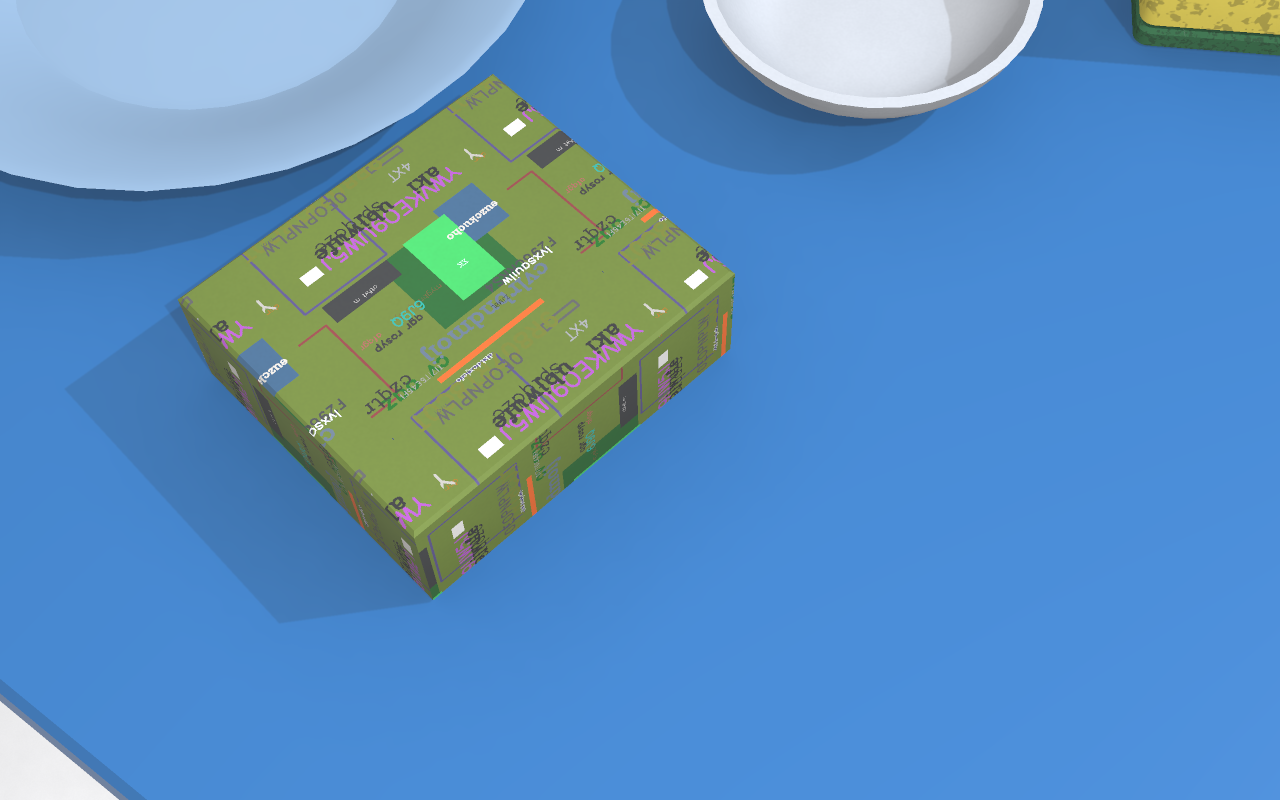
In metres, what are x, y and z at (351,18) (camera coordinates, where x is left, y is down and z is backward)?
(0.071, -0.093, -0.407)

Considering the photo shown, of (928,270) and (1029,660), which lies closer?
(1029,660)

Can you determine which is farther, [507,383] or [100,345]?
[100,345]

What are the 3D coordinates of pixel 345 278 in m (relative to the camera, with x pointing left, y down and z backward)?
(0.060, -0.025, -0.336)

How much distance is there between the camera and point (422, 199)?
1.135ft

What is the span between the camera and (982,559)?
336 millimetres

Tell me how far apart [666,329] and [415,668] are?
8.3 centimetres

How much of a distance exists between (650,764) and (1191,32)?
220 mm

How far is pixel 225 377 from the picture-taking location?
1.150ft

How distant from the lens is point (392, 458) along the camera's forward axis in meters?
0.32

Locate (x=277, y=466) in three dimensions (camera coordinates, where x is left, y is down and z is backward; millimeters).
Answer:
(76, 14, -349)

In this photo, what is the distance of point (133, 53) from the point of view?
402 millimetres

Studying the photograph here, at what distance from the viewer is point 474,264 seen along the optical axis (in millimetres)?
338

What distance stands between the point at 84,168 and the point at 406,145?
0.07m

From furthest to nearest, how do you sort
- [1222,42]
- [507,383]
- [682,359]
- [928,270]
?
1. [1222,42]
2. [928,270]
3. [682,359]
4. [507,383]

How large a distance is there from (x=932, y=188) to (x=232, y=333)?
0.16 metres

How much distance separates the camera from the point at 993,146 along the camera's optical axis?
389 mm

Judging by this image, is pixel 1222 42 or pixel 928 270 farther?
pixel 1222 42

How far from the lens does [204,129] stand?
1.260 feet

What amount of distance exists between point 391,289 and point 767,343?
0.274ft

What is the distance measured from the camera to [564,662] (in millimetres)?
326

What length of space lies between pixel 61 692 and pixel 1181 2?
0.29m

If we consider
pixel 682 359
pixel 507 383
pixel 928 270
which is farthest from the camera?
pixel 928 270
